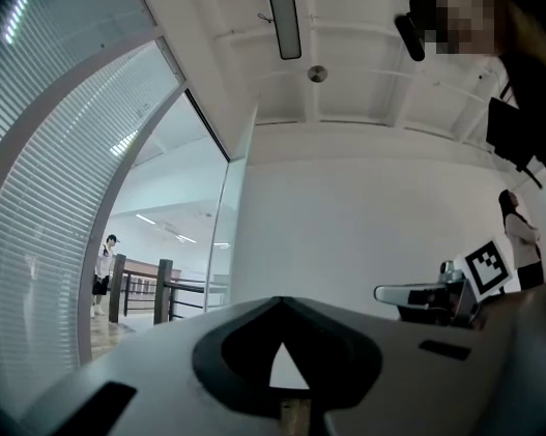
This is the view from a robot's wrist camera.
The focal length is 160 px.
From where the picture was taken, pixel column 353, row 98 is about 1911 millimetres away.
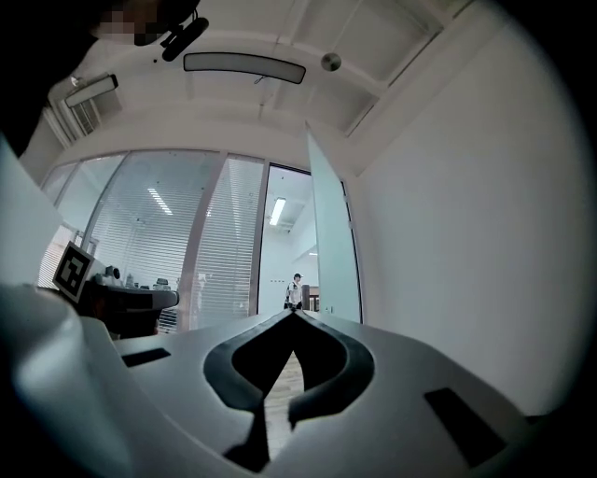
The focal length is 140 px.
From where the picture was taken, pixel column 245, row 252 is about 970 millimetres away.
